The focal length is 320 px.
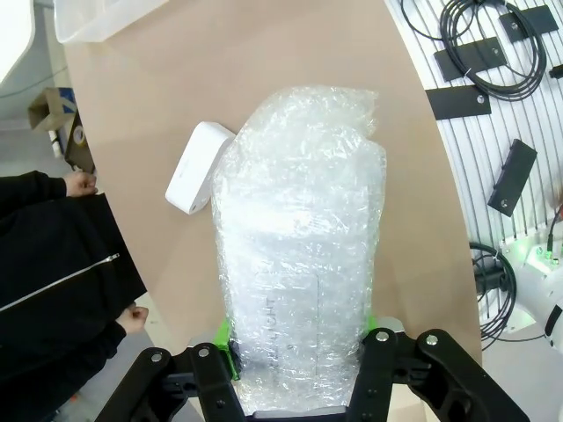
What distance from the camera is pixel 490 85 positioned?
0.468 m

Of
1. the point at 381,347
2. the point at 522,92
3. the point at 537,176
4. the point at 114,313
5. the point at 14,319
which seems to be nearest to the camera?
the point at 381,347

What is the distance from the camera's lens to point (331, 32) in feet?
1.363

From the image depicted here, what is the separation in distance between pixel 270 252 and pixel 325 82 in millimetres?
400

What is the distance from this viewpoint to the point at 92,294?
0.595m

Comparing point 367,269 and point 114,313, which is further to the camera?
point 114,313

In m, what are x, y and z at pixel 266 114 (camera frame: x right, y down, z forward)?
(-0.004, -0.033, 0.103)

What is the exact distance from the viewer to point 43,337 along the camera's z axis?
461 mm

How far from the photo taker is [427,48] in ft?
1.661

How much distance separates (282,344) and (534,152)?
0.652 m

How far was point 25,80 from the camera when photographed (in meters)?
1.454

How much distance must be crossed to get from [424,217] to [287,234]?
41.6 centimetres

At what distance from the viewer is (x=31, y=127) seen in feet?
4.843

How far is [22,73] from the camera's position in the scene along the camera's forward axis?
1.417 m

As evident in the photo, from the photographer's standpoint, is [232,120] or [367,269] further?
[232,120]

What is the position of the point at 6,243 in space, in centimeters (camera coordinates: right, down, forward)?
(-52.9, 5.8, 45.1)

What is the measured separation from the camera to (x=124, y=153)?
54.1 centimetres

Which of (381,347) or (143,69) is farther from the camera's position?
(143,69)

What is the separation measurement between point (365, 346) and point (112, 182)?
59.4cm

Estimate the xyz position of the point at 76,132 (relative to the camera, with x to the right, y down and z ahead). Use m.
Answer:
(-1.222, -0.484, 1.597)

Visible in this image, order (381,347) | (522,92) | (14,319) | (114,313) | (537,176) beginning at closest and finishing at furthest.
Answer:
(381,347)
(14,319)
(522,92)
(537,176)
(114,313)

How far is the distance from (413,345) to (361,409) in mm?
40

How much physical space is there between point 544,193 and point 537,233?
86mm
